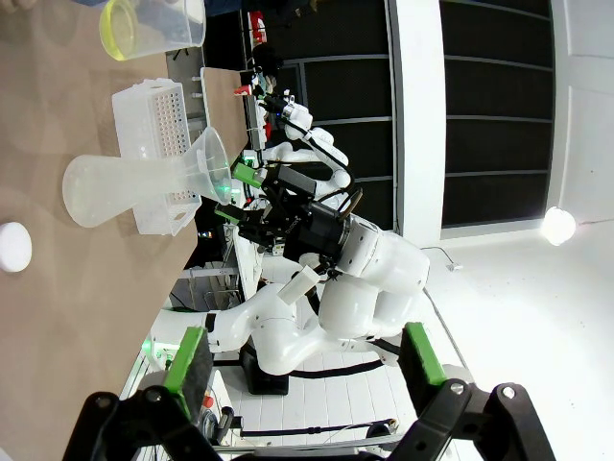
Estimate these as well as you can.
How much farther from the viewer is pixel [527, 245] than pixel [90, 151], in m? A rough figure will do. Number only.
4.3
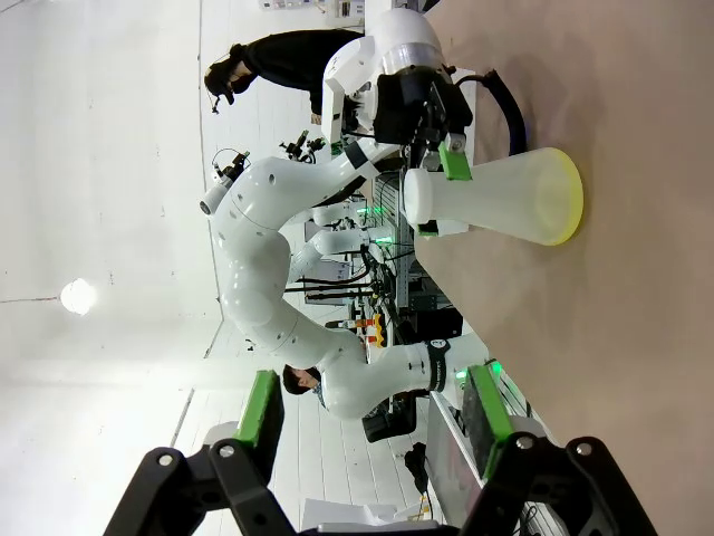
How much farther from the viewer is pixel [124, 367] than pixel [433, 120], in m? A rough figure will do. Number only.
3.4
